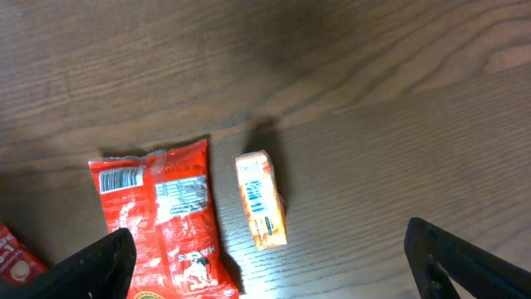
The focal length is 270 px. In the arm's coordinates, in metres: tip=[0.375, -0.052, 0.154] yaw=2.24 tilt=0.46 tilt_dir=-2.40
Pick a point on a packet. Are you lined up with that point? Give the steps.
Packet: at (259, 193)
Spot straight below the gripper: (268, 198)
Gap right in the picture ≈ -0.008 m
Gap up in the picture ≈ 0.003 m
Picture right, in the arm's axes = (cos(yaw), sin(yaw)) = (cos(2.24), sin(2.24)) = (-0.620, 0.784)
Picture up, in the arm's axes = (-sin(yaw), cos(yaw)) = (-0.784, -0.620)
Move = gap right · picture right + gap up · picture up = -0.008 · (-0.620, 0.784) + 0.003 · (-0.784, -0.620) = (0.003, -0.008) m
Target = tip + move = (0.375, -0.052) + (0.003, -0.008) = (0.378, -0.060) m
Distance to move = √(0.003² + (-0.008)²) = 0.009 m
Lined up (within 0.02 m)? 0.009 < 0.02, so yes
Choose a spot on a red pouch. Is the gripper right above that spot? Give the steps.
Red pouch: at (152, 187)
Spot straight below the gripper: (268, 198)
Gap right in the picture ≈ -0.102 m
Gap up in the picture ≈ 0.005 m
Picture right, in the arm's axes = (cos(yaw), sin(yaw)) = (cos(2.24), sin(2.24)) = (-0.620, 0.784)
Picture up, in the arm's axes = (-sin(yaw), cos(yaw)) = (-0.784, -0.620)
Move = gap right · picture right + gap up · picture up = -0.102 · (-0.620, 0.784) + 0.005 · (-0.784, -0.620) = (0.059, -0.083) m
Target = tip + move = (0.375, -0.052) + (0.059, -0.083) = (0.434, -0.135) m
Distance to move = √(0.059² + (-0.083)²) = 0.102 m
Lined up (within 0.02 m)? 0.102 ≥ 0.02, so no
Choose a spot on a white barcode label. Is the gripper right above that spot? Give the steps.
White barcode label: at (119, 178)
Spot straight below the gripper: (268, 198)
Gap right in the picture ≈ -0.132 m
Gap up in the picture ≈ 0.012 m
Picture right, in the arm's axes = (cos(yaw), sin(yaw)) = (cos(2.24), sin(2.24)) = (-0.620, 0.784)
Picture up, in the arm's axes = (-sin(yaw), cos(yaw)) = (-0.784, -0.620)
Move = gap right · picture right + gap up · picture up = -0.132 · (-0.620, 0.784) + 0.012 · (-0.784, -0.620) = (0.072, -0.111) m
Target = tip + move = (0.375, -0.052) + (0.072, -0.111) = (0.447, -0.163) m
Distance to move = √(0.072² + (-0.111)²) = 0.132 m
Lined up (within 0.02 m)? 0.132 ≥ 0.02, so no
